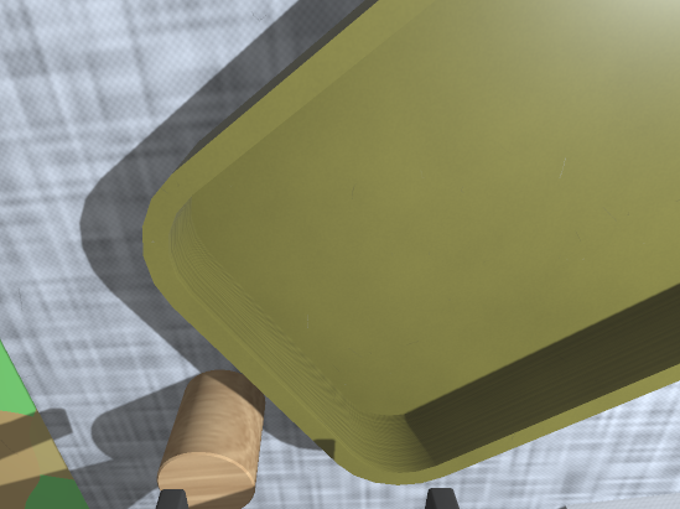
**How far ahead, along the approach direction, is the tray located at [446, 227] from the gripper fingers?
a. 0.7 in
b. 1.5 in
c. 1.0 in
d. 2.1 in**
d

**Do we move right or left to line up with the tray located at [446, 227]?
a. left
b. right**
b

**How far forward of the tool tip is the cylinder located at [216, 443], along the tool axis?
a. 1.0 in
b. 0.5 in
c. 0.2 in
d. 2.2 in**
a

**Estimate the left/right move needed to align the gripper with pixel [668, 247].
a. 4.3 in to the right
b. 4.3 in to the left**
a

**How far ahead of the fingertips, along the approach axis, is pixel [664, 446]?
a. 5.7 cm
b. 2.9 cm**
a

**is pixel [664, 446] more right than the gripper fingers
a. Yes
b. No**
a

